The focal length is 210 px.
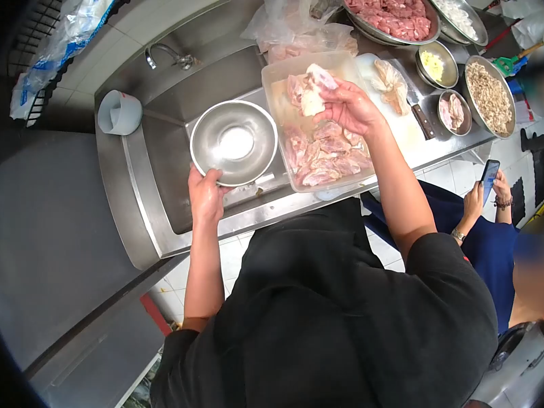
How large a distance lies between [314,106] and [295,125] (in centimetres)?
17.4

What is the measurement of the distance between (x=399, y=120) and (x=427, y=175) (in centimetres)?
107.8

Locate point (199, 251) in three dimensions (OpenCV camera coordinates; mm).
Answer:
(-141, 92, 381)

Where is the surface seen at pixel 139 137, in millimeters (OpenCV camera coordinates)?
(-504, -242, 644)

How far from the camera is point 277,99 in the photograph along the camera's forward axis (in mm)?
529

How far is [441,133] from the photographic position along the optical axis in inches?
19.28

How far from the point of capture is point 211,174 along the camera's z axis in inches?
15.03

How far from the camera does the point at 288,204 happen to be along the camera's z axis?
616 millimetres

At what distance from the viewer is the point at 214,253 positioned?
406 millimetres

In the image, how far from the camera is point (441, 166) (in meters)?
1.242

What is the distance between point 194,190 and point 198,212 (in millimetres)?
42

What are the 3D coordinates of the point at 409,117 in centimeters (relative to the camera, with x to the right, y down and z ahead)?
(41.1, -26.3, 49.3)

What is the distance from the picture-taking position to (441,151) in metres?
0.509

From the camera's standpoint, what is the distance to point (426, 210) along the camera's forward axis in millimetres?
313

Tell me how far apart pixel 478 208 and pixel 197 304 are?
0.741 meters

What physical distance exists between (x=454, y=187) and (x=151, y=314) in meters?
3.020

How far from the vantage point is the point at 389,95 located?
477mm
